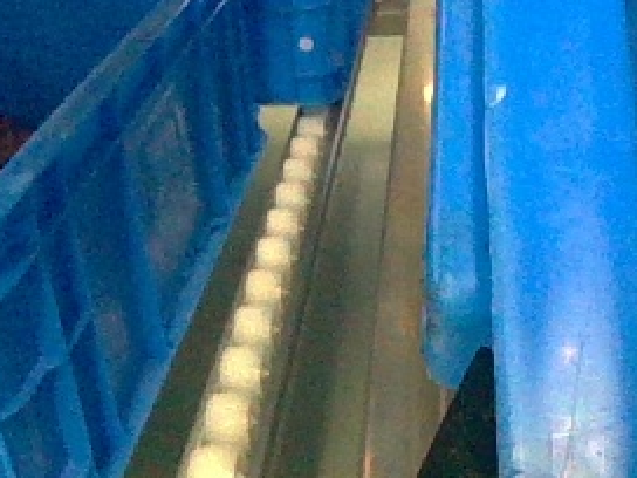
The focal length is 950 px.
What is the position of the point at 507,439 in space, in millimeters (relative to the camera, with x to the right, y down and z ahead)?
(16, 17, 78)

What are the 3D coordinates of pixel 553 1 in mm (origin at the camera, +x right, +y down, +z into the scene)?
(25, -26, 98)

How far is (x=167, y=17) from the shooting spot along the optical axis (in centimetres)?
48.6

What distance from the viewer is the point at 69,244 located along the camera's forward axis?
0.387m

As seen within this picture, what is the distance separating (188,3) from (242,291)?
175mm

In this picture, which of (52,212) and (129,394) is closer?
(52,212)

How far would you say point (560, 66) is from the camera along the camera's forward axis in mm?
94

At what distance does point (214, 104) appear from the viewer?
598 mm

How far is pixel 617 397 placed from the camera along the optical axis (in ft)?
0.253

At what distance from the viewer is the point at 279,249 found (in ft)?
2.047

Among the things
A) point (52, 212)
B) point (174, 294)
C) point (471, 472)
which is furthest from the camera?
point (174, 294)

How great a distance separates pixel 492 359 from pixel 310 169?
63.0cm

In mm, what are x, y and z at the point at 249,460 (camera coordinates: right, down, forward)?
(-31, 106, 478)

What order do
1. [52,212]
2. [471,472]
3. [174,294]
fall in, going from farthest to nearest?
[174,294] > [52,212] > [471,472]

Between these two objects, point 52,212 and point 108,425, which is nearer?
point 52,212

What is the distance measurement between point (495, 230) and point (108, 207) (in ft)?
1.192

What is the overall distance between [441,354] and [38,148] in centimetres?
28.7

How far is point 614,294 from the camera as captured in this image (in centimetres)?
8.0

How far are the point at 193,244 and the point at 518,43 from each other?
486 mm

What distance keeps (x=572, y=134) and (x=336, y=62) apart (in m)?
0.692

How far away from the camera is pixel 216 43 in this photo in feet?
1.991

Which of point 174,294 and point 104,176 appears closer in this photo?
point 104,176

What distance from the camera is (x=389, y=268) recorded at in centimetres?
52.6
